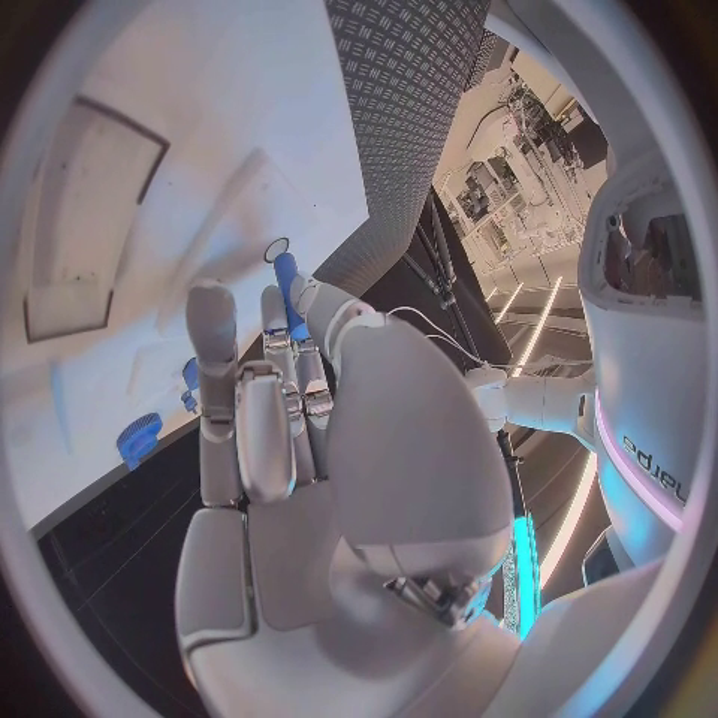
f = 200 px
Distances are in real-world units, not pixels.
### How much is the distance from the spot at [459, 299] to the spot at [383, 214]? Tell me briefly.
Best guess: 120.3 centimetres.

### Can you tell me which is farther away, the spot at [479, 331] or the spot at [371, 228]? Tell me briefly.
The spot at [479, 331], it's more distant.

### Say the depth of the spot at [187, 343]. Tell me briefly.
It's 13.3 centimetres away.

